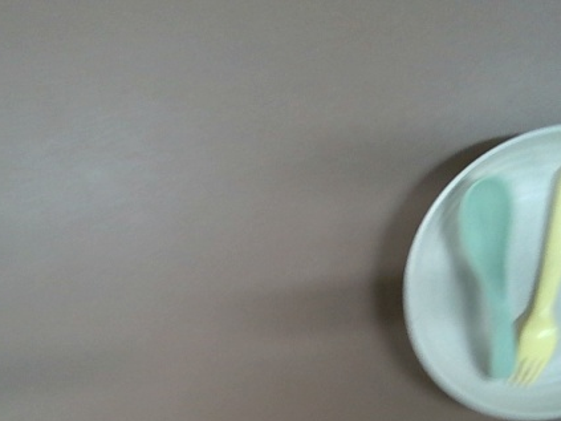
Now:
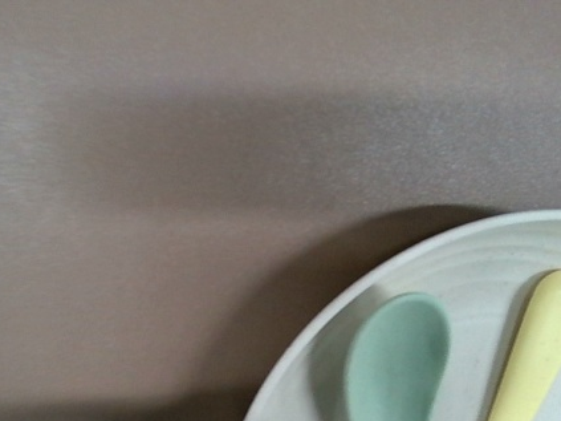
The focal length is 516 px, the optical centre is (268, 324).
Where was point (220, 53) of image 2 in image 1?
[386, 82]
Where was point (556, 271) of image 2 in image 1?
out of view
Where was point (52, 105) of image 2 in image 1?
[317, 116]
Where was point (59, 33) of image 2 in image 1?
[319, 86]
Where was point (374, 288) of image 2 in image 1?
[466, 178]
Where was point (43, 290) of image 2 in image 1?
[313, 199]
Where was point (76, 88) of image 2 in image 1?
[326, 107]
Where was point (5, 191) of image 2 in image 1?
[298, 156]
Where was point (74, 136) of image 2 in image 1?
[326, 128]
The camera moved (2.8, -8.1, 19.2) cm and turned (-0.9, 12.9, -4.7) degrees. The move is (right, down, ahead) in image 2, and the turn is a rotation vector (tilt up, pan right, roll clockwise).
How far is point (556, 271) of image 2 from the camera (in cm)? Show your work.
Match in image 1: out of view, so can't triangulate
Estimated depth ≈ 18.3 cm
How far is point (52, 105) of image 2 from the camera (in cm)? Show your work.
Match in image 1: (317, 116)
Lens distortion: small
With the camera's turn undone = (317, 116) rotated by (0.9, -12.9, 4.7) degrees = (218, 106)
Disparity in x = 218 − 52 = 166 px
Pixels from centre = 218 − 268 = -50 px
Depth = (focal length × move right − pixels from centre × move ahead) / disparity = (516 × 2.8 − (-50) × 19.2) / 166 = (1444.8 − (-960)) / 166 = 2404.8 / 166 = 14.5 cm
